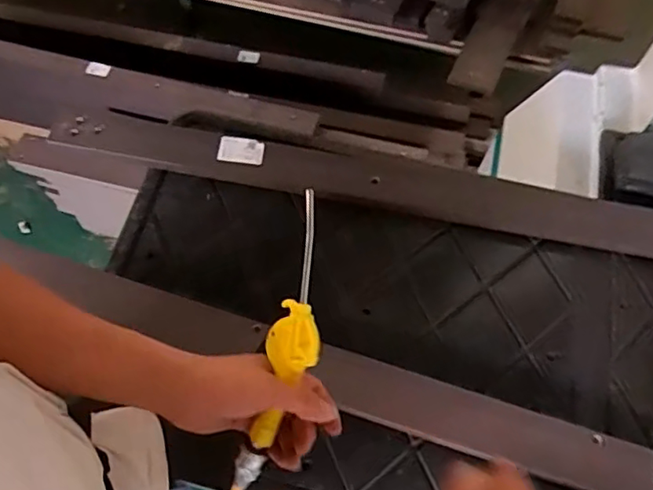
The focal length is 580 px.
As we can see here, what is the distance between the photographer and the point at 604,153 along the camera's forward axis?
879mm

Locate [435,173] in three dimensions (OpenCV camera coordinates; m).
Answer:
(0.143, -0.095, 0.817)

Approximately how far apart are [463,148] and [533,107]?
0.629 m

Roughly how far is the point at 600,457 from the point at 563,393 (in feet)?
0.268

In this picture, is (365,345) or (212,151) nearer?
(365,345)

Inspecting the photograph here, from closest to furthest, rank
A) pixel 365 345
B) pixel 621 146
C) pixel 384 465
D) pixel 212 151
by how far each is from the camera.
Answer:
pixel 384 465 → pixel 365 345 → pixel 212 151 → pixel 621 146

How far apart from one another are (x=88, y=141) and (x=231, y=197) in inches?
8.71

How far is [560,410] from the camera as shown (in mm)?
696

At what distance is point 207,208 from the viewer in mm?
768

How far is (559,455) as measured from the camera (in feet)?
2.114

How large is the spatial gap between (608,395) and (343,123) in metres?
1.077

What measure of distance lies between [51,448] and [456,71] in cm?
150.9

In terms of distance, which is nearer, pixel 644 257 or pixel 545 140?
pixel 644 257

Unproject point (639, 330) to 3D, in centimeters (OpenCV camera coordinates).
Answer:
(37.2, 10.6, 74.7)

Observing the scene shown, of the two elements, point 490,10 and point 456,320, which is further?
point 490,10

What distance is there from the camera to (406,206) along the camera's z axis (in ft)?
2.592

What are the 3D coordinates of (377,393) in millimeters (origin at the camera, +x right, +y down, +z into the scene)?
(56, 169, 659)

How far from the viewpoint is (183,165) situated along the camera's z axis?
77.2 cm

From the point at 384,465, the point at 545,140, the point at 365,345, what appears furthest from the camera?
the point at 545,140

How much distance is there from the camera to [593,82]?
97.2 cm

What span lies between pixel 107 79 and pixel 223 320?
1.092 metres

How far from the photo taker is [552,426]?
651 mm

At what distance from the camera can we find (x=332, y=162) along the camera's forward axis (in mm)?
797
